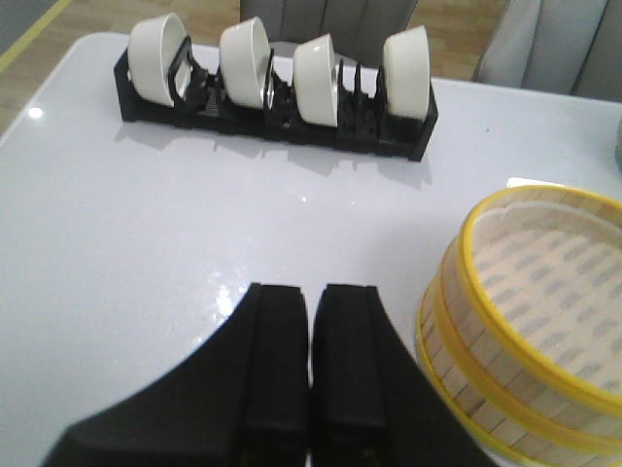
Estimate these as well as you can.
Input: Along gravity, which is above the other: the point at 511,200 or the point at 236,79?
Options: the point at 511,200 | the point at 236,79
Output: the point at 511,200
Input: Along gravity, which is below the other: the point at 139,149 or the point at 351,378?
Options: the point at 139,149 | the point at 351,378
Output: the point at 139,149
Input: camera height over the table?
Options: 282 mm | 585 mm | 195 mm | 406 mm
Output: 406 mm
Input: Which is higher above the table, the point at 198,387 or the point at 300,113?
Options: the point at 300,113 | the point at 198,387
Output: the point at 198,387
